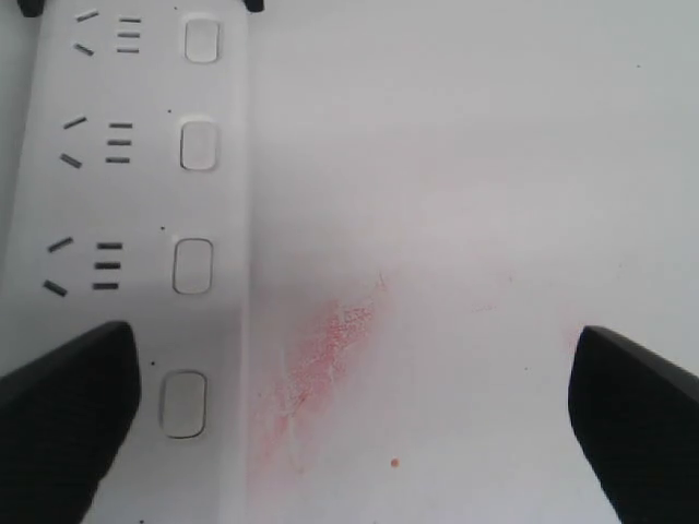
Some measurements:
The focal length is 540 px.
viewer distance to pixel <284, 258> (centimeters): 21
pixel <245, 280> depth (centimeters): 18
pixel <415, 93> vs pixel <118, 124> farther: pixel <415, 93>
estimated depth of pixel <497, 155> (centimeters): 23
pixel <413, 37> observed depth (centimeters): 24
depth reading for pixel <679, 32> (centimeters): 26
